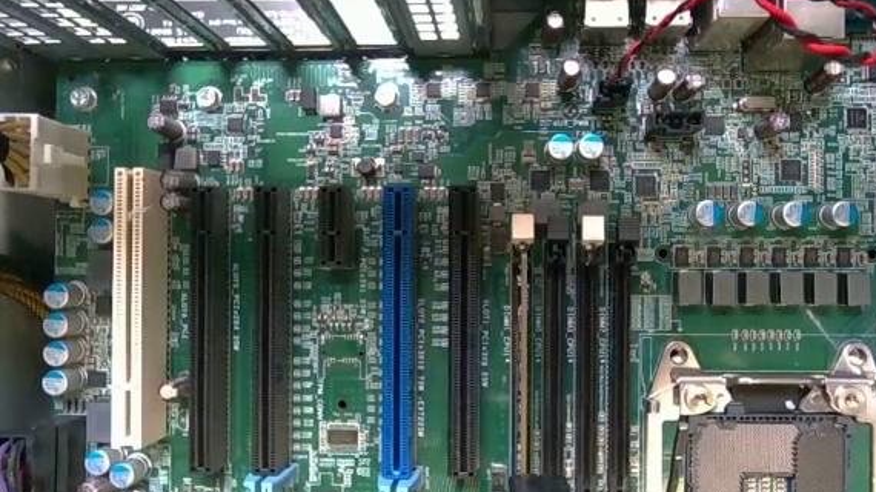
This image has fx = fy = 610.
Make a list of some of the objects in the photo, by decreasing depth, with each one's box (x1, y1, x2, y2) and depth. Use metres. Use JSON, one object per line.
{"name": "cylindrical capacitor", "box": [148, 112, 187, 145], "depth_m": 0.192}
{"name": "black expansion slot", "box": [189, 188, 231, 474], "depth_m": 0.191}
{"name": "cylindrical capacitor", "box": [109, 452, 152, 490], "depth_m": 0.189}
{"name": "cylindrical capacitor", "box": [43, 280, 89, 311], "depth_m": 0.189}
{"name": "cylindrical capacitor", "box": [85, 447, 124, 477], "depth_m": 0.188}
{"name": "cylindrical capacitor", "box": [43, 337, 89, 367], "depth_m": 0.188}
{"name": "cylindrical capacitor", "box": [43, 309, 89, 340], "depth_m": 0.188}
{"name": "black expansion slot", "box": [252, 186, 292, 472], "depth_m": 0.187}
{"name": "black expansion slot", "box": [449, 184, 481, 478], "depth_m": 0.187}
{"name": "cylindrical capacitor", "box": [546, 132, 575, 163], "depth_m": 0.186}
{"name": "cylindrical capacitor", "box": [727, 200, 761, 229], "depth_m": 0.184}
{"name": "cylindrical capacitor", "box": [770, 201, 805, 229], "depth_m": 0.183}
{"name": "cylindrical capacitor", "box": [818, 201, 858, 231], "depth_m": 0.183}
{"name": "cylindrical capacitor", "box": [647, 68, 678, 103], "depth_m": 0.181}
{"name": "white plastic connector", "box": [0, 114, 91, 204], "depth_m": 0.181}
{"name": "cylindrical capacitor", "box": [753, 111, 791, 140], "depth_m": 0.180}
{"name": "cylindrical capacitor", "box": [804, 60, 847, 95], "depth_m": 0.180}

